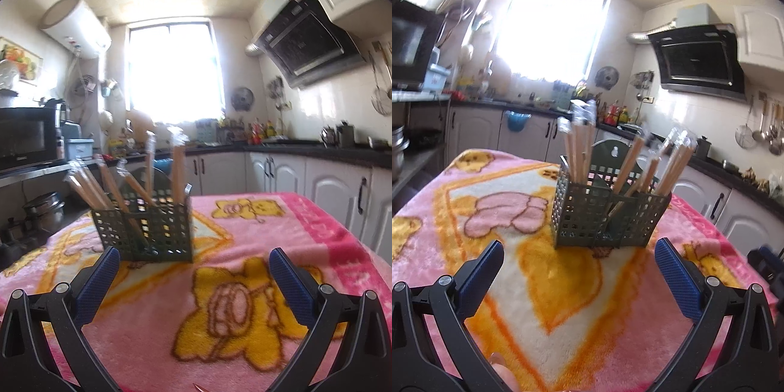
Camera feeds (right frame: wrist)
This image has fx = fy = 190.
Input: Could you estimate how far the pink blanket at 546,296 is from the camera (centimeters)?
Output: Approximately 18.6 cm
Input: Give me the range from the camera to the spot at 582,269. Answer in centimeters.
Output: Approximately 24.0 cm
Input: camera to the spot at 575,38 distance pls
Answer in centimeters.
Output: Approximately 159.5 cm
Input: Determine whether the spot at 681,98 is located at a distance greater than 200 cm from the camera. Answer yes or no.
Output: No
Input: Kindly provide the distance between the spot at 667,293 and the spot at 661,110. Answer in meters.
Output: Approximately 1.809 m
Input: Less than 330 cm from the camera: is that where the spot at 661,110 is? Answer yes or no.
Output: Yes
